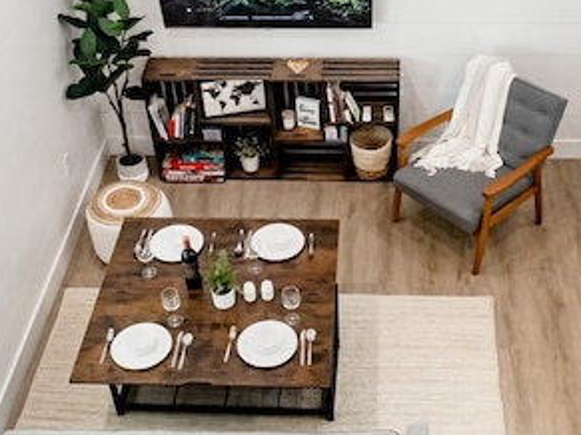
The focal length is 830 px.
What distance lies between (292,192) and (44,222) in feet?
4.66

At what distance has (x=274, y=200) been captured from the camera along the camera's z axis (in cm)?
504

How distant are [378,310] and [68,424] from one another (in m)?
1.58

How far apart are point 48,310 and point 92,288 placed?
9.9 inches

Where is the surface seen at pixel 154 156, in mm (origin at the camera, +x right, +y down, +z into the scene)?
(-847, -379, 5455)

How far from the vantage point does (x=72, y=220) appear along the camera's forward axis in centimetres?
484

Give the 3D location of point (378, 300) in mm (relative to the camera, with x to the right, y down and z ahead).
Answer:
(463, 436, 4331)

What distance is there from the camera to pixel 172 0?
4.68 meters

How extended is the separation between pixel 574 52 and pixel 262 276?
7.53 ft

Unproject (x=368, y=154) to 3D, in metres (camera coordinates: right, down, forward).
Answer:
(0.46, -0.37, 4.91)

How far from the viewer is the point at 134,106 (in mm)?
5284

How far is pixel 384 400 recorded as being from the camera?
151 inches

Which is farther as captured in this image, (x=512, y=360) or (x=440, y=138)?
(x=440, y=138)

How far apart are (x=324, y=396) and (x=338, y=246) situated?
840mm

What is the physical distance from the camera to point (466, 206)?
169 inches

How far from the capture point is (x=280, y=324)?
359cm

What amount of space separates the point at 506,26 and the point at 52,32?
2426 mm

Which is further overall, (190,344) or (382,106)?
(382,106)

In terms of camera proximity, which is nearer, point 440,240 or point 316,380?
point 316,380

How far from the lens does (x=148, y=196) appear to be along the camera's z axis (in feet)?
14.8

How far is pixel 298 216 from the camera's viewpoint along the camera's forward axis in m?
4.94
